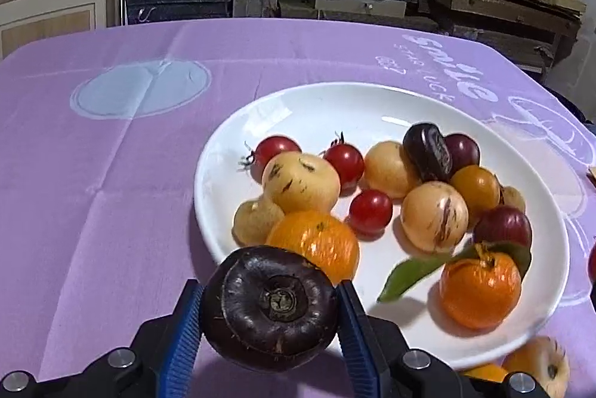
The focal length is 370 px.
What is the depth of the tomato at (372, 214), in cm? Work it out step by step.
Actual size ≈ 2.7 cm
Endpoints: (355, 196), (385, 227)
Size in pixels = √((385 − 355)² + (227 − 196)²) = 43 px
Depth = focal length × actual size ÷ size in pixels = 370 × 2.7 ÷ 43 = 23.2 cm
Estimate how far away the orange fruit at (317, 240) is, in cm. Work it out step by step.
Actual size ≈ 4.2 cm
Endpoints: (281, 219), (357, 264)
Size in pixels = √((357 − 281)² + (264 − 219)²) = 88 px
Depth = focal length × actual size ÷ size in pixels = 370 × 4.2 ÷ 88 = 17.7 cm
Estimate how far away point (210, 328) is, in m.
0.10
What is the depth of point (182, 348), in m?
0.09
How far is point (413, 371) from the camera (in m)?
0.07
